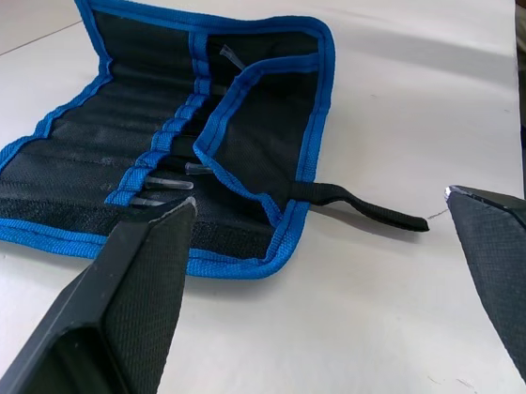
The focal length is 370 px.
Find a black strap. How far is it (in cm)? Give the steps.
Position in the image: (320, 194)
Endpoints: (291, 185), (426, 222)
Apparent size = sqrt((426 - 291)**2 + (222 - 185)**2) = 140 px
Real size ~ 6.9 cm
Depth = focal length * real size / apparent size = 370 * 6.9 / 140 = 18.2 cm
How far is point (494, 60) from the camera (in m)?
0.332
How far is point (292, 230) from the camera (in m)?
0.165
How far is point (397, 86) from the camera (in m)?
0.283
